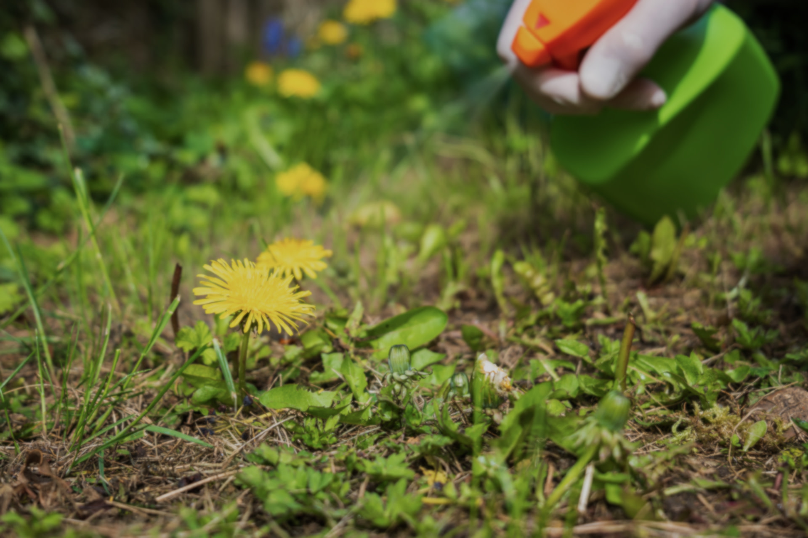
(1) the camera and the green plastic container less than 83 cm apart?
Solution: yes
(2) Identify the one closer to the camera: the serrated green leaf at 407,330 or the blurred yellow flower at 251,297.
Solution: the blurred yellow flower
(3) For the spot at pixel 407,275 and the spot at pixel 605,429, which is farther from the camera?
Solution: the spot at pixel 407,275
